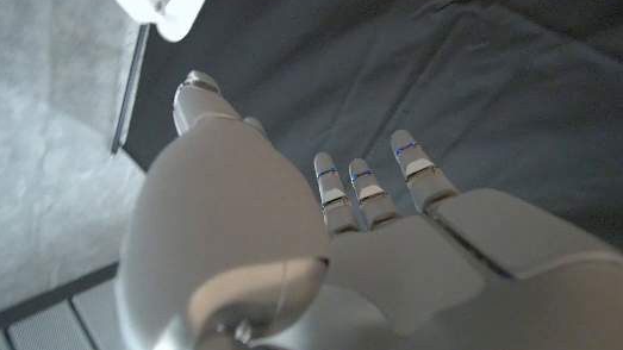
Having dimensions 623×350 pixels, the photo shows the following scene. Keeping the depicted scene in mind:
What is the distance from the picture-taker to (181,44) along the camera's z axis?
0.703 metres

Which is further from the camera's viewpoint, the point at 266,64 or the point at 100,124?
the point at 100,124

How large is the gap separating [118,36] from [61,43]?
14.8cm

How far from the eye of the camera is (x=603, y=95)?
0.361 metres

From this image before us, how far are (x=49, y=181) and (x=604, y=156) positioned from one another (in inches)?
53.89

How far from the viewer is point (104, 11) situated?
719mm

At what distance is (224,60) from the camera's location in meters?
0.638

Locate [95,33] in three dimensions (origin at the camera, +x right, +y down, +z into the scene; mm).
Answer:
(-635, -382, 732)

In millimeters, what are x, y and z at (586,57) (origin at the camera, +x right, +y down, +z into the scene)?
(349, -138, 360)

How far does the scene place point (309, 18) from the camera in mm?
514

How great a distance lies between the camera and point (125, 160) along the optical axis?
1.038 meters

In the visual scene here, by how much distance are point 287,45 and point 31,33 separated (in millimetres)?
677

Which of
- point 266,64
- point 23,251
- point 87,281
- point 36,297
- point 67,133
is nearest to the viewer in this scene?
point 266,64

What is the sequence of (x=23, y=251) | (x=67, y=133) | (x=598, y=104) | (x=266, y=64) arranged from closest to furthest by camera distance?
1. (x=598, y=104)
2. (x=266, y=64)
3. (x=67, y=133)
4. (x=23, y=251)

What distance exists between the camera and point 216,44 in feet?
2.110

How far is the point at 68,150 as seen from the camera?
2.777ft

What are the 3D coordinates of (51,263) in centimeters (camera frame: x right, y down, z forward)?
(-107.9, 33.8, 103.6)

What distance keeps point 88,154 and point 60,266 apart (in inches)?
21.04

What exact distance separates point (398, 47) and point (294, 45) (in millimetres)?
206

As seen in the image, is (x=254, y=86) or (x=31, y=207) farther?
(x=31, y=207)

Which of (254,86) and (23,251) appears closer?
(254,86)

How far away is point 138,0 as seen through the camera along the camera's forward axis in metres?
0.168

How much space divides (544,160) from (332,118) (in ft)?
1.087
